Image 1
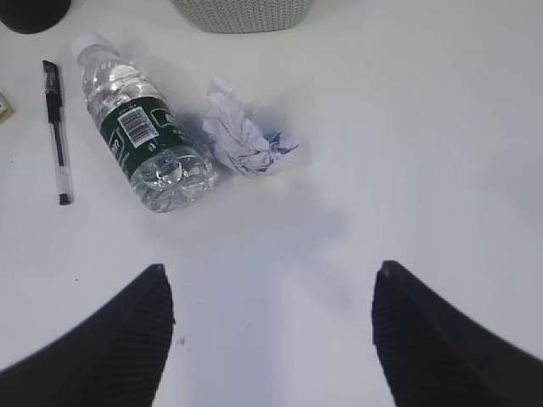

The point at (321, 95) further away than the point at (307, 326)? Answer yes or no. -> Yes
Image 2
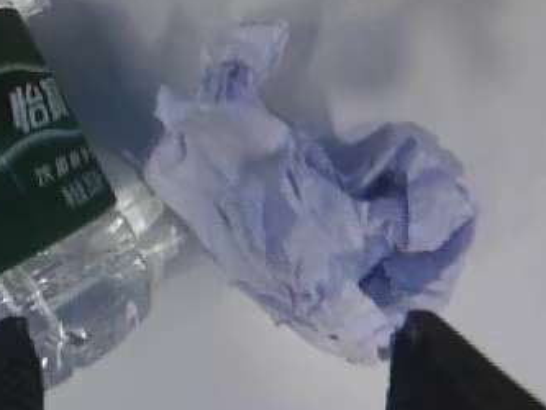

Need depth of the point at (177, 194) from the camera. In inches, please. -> 6.6 in
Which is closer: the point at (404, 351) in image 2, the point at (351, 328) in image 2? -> The point at (404, 351) in image 2
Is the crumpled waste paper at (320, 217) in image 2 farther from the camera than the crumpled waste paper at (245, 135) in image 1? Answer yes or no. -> No
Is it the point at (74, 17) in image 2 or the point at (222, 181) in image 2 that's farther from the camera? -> The point at (74, 17) in image 2
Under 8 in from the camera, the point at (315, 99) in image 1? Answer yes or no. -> No
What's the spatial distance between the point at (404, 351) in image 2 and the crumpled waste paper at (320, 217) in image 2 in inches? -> 2.2 in
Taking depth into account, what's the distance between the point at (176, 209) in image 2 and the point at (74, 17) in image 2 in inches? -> 3.0 in
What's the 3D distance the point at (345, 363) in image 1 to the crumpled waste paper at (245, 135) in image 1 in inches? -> 7.6 in
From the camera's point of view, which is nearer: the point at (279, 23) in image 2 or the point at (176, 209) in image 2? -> The point at (176, 209) in image 2
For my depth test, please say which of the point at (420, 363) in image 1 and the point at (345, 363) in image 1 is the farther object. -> The point at (345, 363) in image 1
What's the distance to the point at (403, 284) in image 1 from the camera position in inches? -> 4.0 in
